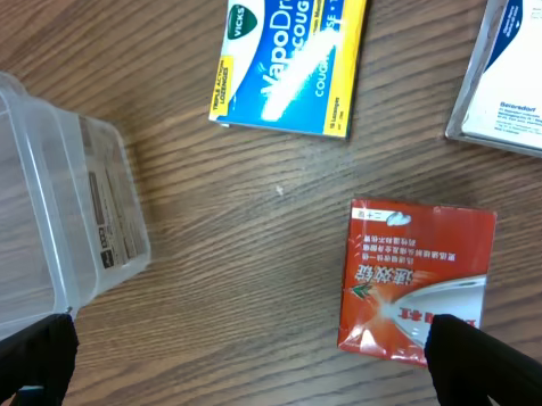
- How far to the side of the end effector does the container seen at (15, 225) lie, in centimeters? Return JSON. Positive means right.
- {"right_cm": -19.2}
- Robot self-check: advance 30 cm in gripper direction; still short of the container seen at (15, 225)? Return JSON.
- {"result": false}
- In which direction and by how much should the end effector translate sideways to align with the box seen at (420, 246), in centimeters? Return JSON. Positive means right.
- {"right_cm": 9.1}
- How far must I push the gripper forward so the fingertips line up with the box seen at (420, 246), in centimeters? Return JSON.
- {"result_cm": 9.5}
